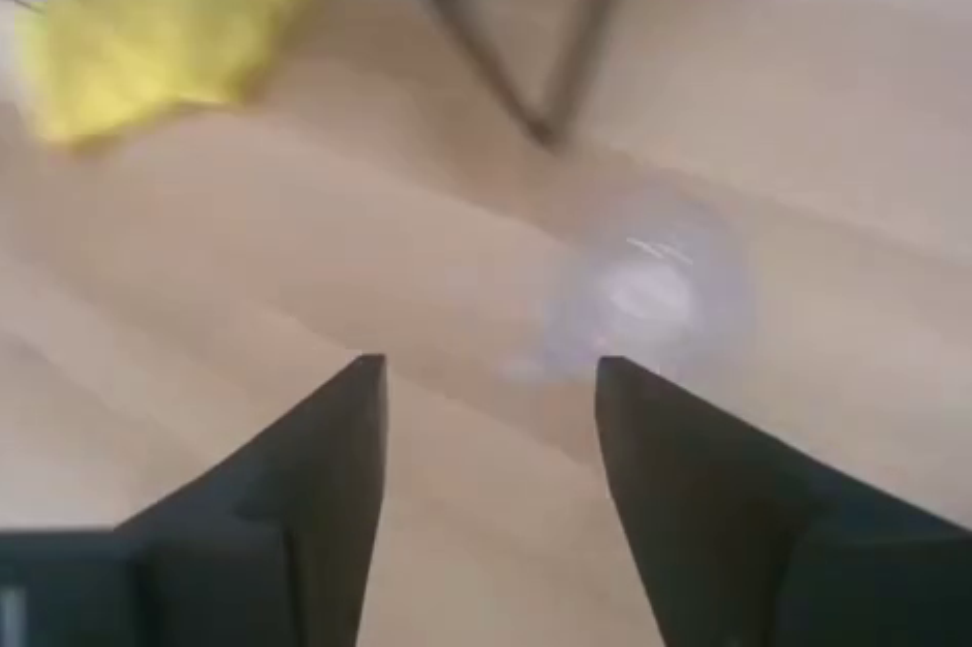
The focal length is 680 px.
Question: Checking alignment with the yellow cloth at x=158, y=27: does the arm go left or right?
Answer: left

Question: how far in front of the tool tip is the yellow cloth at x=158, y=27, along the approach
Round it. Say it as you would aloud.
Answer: thirteen inches

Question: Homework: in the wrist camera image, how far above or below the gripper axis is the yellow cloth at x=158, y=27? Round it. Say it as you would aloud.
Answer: two inches up

